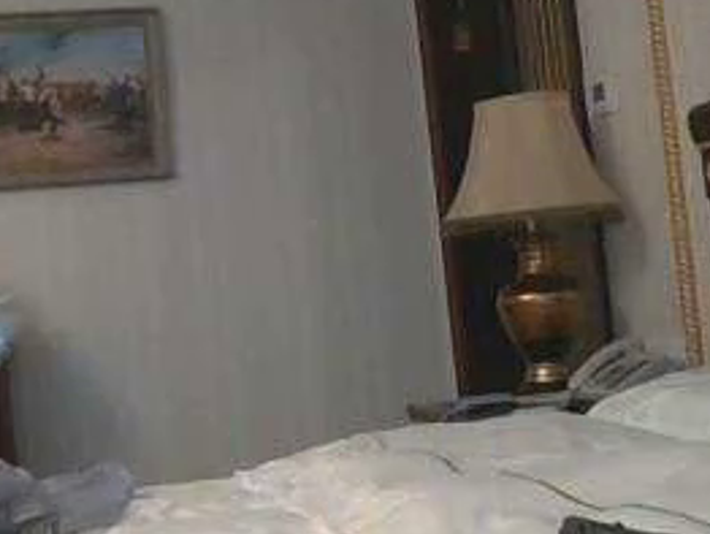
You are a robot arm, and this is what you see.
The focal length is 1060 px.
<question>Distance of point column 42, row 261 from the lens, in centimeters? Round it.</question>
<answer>The depth is 361 centimeters.</answer>
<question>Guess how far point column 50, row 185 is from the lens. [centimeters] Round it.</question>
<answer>It's about 363 centimeters away.</answer>
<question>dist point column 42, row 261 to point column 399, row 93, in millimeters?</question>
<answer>About 1444 millimeters.</answer>
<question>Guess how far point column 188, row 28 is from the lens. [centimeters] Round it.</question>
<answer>Roughly 380 centimeters from the viewpoint.</answer>
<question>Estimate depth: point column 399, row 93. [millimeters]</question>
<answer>3987 millimeters from the camera.</answer>
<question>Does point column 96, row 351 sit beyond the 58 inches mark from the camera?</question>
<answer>Yes.</answer>
